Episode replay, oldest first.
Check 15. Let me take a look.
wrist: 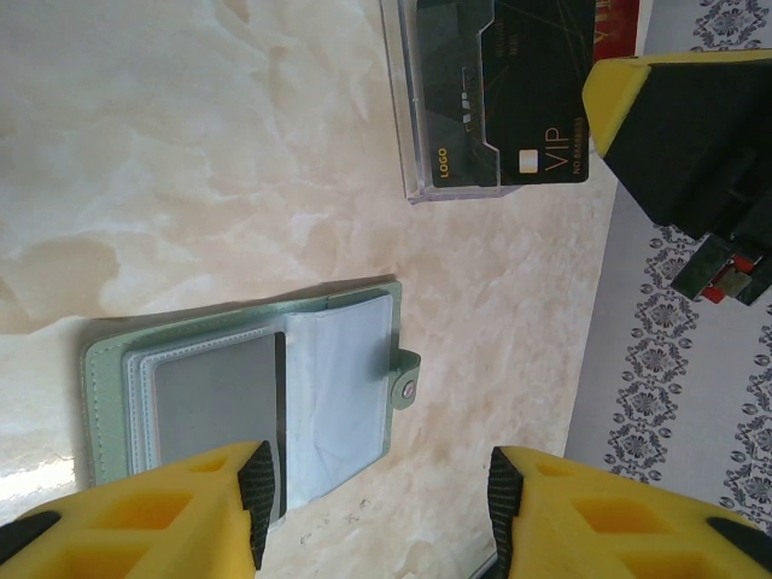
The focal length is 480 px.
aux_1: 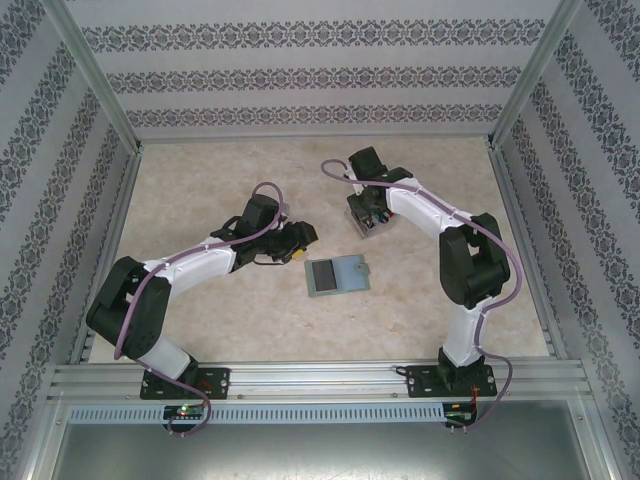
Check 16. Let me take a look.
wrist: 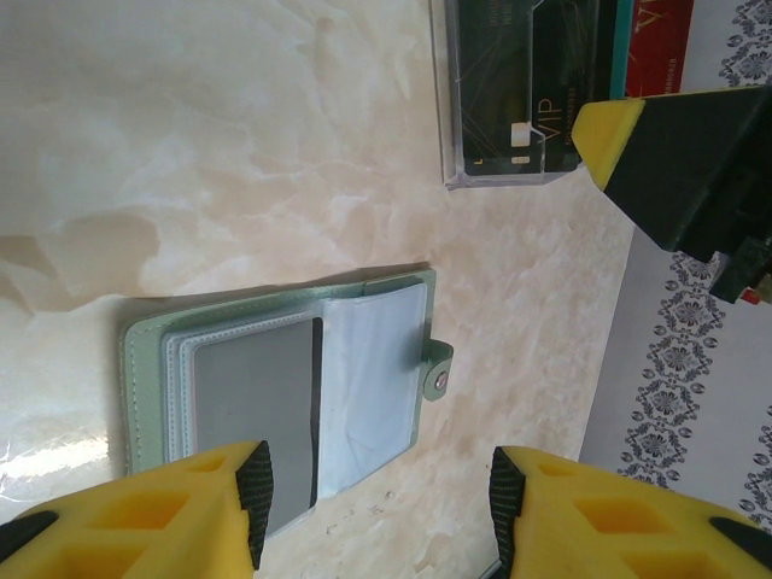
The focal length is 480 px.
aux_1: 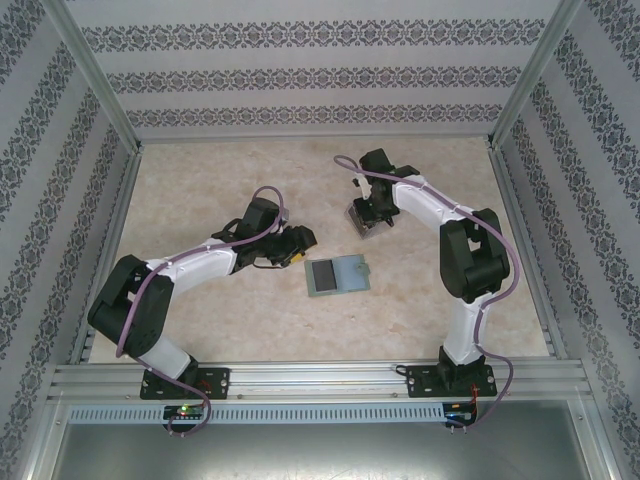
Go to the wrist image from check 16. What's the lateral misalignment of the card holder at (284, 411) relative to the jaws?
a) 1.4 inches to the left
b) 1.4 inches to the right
a)
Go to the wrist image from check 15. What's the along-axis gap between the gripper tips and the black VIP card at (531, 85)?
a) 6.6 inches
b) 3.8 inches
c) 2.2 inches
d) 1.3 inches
a)
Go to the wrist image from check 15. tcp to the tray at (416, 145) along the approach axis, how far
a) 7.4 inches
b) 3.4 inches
a)
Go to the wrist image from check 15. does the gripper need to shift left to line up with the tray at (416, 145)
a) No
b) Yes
a)
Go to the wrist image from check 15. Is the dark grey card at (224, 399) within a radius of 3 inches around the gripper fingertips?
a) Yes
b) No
b)
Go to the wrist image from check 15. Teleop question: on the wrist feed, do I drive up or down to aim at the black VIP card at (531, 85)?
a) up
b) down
a)
